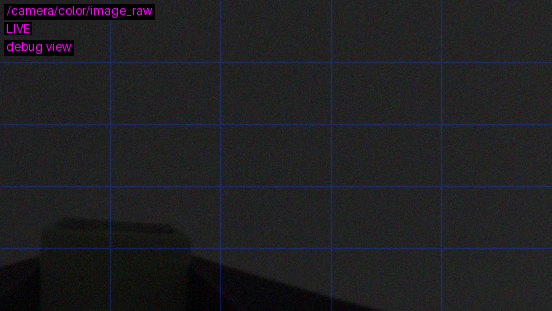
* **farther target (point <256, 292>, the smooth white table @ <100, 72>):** the smooth white table @ <100, 72>
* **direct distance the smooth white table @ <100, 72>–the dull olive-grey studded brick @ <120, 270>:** 113 millimeters
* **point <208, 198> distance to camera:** 181 millimeters
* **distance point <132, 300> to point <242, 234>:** 97 millimeters
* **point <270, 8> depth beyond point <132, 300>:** 129 millimeters
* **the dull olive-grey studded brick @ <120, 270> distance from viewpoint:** 87 millimeters
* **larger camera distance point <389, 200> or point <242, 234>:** point <389, 200>
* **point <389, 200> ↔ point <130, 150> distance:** 125 millimeters
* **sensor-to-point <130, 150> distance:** 172 millimeters
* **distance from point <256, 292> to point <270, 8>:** 171 millimeters
